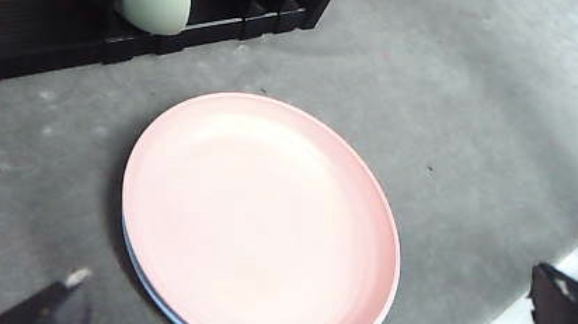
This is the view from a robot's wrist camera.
- How far is the pink plate at (x=261, y=219) from where the fingertips are, in centimeters? No need to be exact. Answer in a sentence.
- The straight-line distance between the gripper tips and the pink plate at (x=261, y=219) is 34 centimetres.
